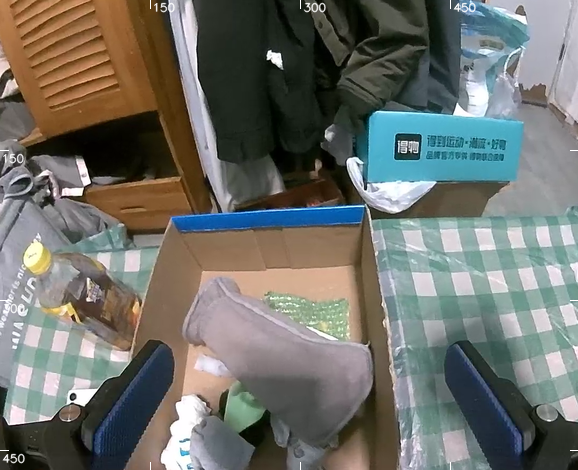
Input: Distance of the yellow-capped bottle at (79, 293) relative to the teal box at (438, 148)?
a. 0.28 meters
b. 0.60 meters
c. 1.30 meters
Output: b
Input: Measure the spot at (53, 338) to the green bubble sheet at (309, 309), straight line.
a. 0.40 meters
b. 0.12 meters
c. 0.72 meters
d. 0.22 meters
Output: a
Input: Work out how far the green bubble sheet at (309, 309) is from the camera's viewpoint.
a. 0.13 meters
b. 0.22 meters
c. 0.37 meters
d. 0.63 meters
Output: c
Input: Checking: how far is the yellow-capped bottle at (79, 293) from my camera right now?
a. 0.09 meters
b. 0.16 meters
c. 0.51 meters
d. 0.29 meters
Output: d
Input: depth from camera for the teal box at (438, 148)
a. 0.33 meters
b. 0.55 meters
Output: b
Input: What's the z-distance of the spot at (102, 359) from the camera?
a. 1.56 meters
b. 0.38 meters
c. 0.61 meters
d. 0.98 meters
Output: b
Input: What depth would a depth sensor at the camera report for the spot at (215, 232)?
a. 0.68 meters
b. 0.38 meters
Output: b
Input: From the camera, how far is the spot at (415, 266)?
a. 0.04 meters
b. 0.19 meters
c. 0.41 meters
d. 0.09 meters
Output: c
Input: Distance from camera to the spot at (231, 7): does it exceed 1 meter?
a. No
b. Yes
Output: a
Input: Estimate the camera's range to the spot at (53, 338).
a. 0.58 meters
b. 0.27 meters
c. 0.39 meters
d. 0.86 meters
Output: c
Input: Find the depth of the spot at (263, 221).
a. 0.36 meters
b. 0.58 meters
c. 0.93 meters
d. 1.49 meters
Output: a
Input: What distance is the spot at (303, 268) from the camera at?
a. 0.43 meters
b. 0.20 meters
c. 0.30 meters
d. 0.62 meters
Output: a
